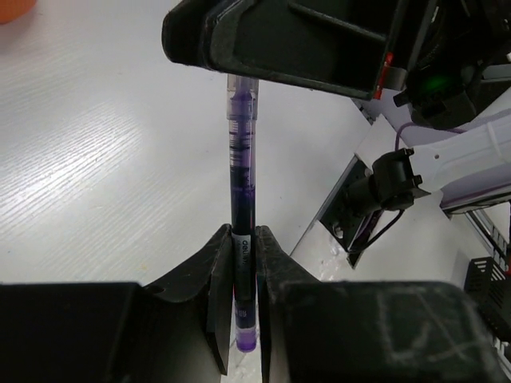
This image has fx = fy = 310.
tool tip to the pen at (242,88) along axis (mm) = 5
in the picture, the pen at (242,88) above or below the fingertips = above
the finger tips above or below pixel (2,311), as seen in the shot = above
